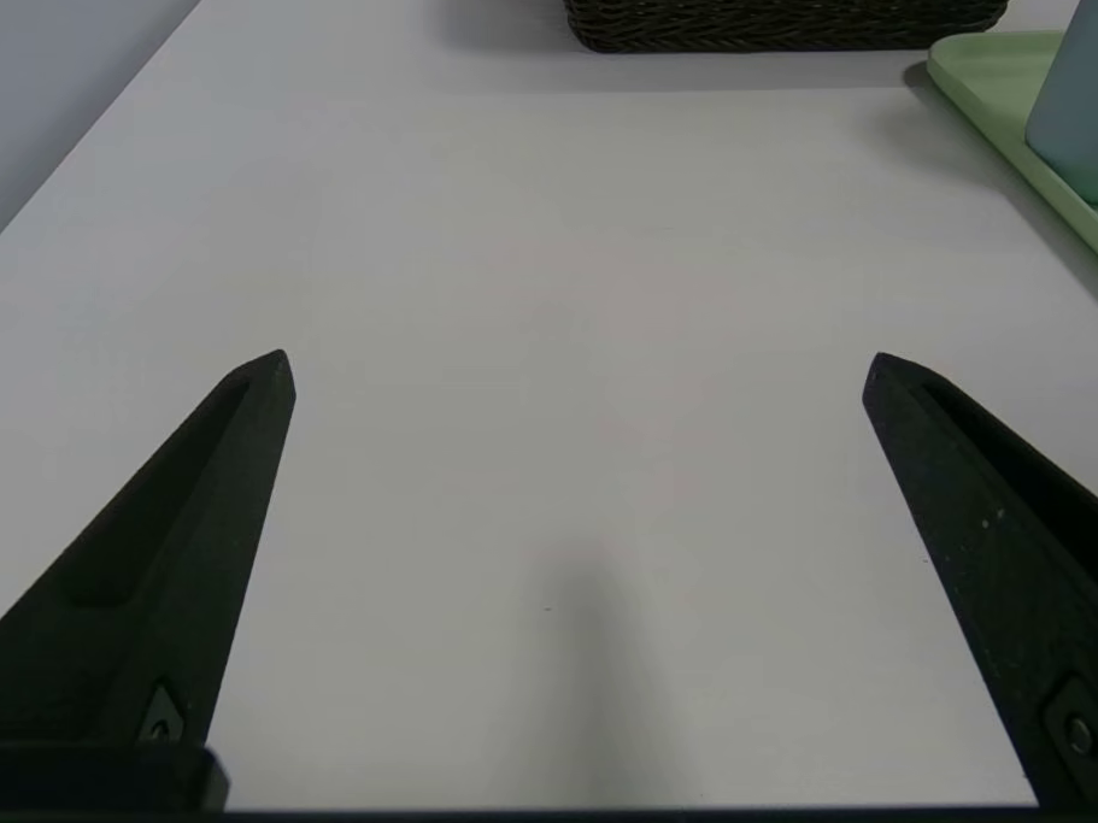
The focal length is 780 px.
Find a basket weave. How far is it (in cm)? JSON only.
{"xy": [650, 1], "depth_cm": 41.2}
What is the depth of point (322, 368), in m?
0.26
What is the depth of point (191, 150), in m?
0.38
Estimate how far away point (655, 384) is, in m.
0.25
